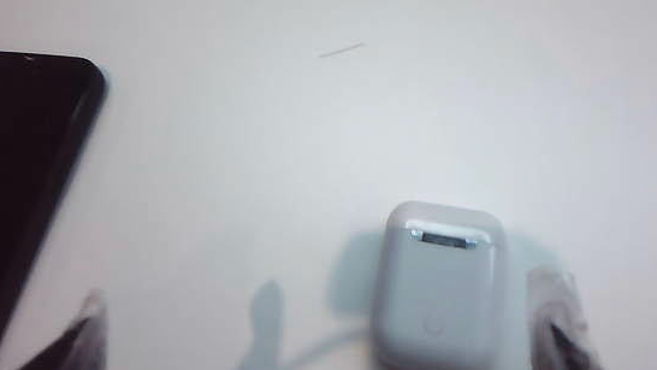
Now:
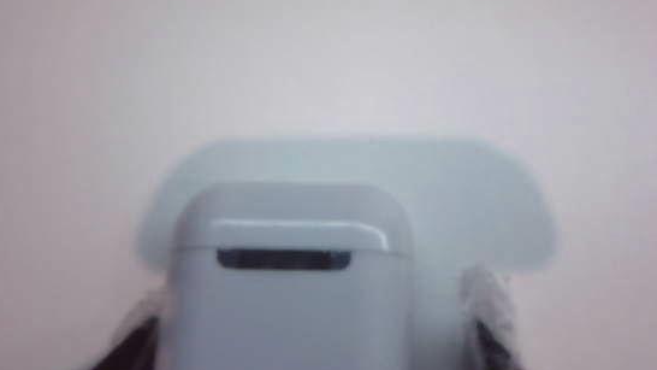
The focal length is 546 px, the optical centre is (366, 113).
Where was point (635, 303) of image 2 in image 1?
[638, 298]
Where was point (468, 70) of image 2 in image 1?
[549, 155]
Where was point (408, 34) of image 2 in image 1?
[514, 131]
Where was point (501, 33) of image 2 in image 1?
[571, 135]
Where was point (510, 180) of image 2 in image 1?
[569, 222]
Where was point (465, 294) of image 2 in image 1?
[537, 281]
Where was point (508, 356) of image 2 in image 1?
on the gripper
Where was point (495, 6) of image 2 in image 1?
[568, 118]
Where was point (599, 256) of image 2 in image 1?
[619, 270]
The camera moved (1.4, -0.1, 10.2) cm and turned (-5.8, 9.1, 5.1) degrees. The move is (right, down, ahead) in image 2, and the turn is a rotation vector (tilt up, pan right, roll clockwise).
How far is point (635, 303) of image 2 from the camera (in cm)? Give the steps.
Same point in image 1: (638, 298)
Lens distortion: small
With the camera's turn undone = (638, 298) rotated by (5.8, -9.1, -5.1) degrees = (543, 210)
Shift in y = 210 − 303 = -93 px
Pixels from centre = 210 − 113 = 97 px
Depth = (focal length × move down − pixels from centre × move ahead) ÷ shift = (546 × (-0.1) − 97 × 10.2) ÷ (-93) = (-54.6 − 989.4) ÷ (-93) = -1044 ÷ (-93) = 11.2 cm
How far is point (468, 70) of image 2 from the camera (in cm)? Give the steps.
Same point in image 1: (549, 155)
Lens distortion: small
With the camera's turn undone = (549, 155) rotated by (5.8, -9.1, -5.1) degrees = (457, 87)
Shift in y = 87 − 70 = 17 px
Pixels from centre = 87 − 113 = -26 px
Depth = (focal length × move down − pixels from centre × move ahead) ÷ shift = (546 × (-0.1) − (-26) × 10.2) ÷ 17 = (-54.6 − (-265.2)) ÷ 17 = 210.6 ÷ 17 = 12.4 cm
